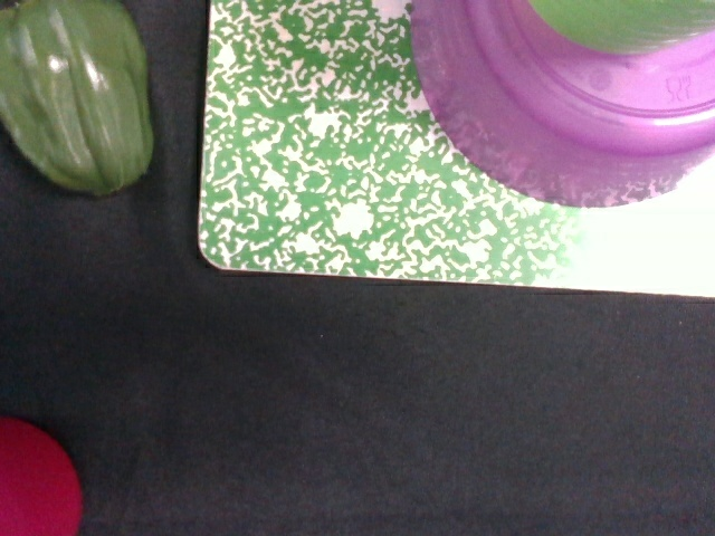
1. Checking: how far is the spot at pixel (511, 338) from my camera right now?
22.9 centimetres
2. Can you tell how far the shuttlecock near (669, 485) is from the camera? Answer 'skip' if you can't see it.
skip
